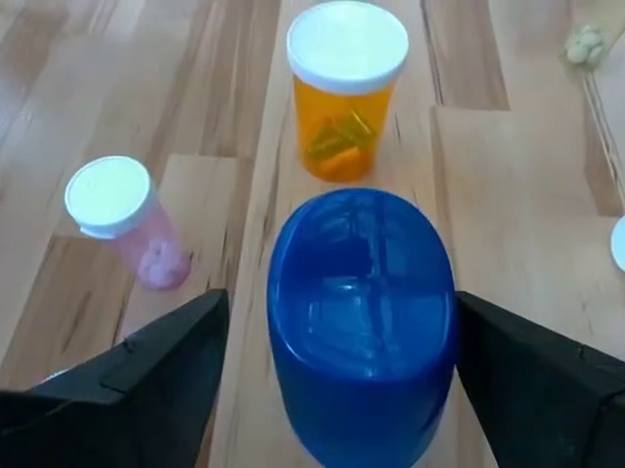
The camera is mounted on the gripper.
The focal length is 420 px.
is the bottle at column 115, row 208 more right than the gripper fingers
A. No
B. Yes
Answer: A
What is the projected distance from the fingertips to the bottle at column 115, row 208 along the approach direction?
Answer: 2.7 centimeters
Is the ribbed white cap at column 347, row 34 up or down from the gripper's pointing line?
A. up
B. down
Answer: A
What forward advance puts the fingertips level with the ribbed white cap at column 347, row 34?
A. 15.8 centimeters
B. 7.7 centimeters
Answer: B
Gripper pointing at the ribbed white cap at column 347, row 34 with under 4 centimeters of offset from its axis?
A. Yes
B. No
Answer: B
